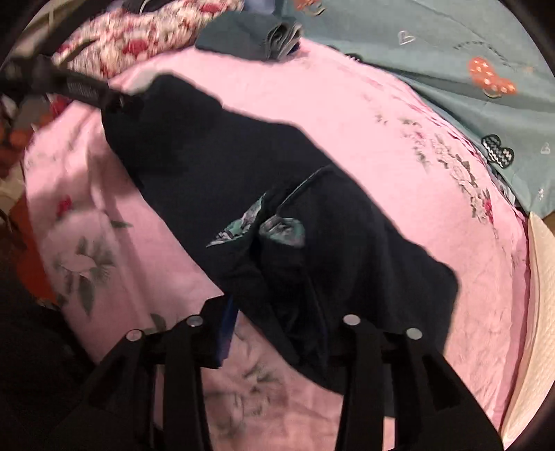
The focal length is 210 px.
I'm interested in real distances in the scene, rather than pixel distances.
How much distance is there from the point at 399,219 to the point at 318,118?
0.189 meters

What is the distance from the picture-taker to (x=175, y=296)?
0.132 meters

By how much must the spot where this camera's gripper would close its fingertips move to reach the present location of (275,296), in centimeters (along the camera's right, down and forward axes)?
(0.0, 0.8, 0.4)

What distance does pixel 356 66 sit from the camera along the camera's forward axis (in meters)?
0.440

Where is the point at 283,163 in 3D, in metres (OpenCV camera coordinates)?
(0.009, -0.059, 0.194)

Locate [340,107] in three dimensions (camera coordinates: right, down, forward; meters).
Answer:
(0.118, -0.214, 0.326)

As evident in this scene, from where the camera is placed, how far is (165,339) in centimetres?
6.7

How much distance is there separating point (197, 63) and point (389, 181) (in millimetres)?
461

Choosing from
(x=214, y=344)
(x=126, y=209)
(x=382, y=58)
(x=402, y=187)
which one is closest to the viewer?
(x=214, y=344)

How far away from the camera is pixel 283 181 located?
0.180 metres

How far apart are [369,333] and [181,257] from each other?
135 millimetres

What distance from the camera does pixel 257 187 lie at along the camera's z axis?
0.178 meters

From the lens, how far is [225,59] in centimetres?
37.7

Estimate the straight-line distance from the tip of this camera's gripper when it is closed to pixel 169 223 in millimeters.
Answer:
99

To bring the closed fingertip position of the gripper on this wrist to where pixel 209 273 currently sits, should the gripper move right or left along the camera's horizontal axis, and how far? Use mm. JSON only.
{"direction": "left", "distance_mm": 47}

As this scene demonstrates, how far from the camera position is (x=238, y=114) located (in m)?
0.233

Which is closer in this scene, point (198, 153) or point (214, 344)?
point (214, 344)

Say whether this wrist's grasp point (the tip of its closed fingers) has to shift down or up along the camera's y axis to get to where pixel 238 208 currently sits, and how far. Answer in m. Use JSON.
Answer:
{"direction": "up", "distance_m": 0.051}

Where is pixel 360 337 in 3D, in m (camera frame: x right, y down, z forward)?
(0.031, 0.039, 0.065)

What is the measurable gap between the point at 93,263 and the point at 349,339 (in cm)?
18.1

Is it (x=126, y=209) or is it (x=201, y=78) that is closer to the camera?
(x=126, y=209)

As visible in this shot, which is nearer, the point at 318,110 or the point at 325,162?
the point at 325,162

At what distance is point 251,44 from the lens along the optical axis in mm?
348

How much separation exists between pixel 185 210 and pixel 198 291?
0.066 metres

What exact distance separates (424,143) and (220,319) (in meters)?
0.464

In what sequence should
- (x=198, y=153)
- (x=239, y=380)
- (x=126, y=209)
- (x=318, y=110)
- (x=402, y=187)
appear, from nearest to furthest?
(x=239, y=380)
(x=126, y=209)
(x=198, y=153)
(x=402, y=187)
(x=318, y=110)

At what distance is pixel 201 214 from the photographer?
0.163m
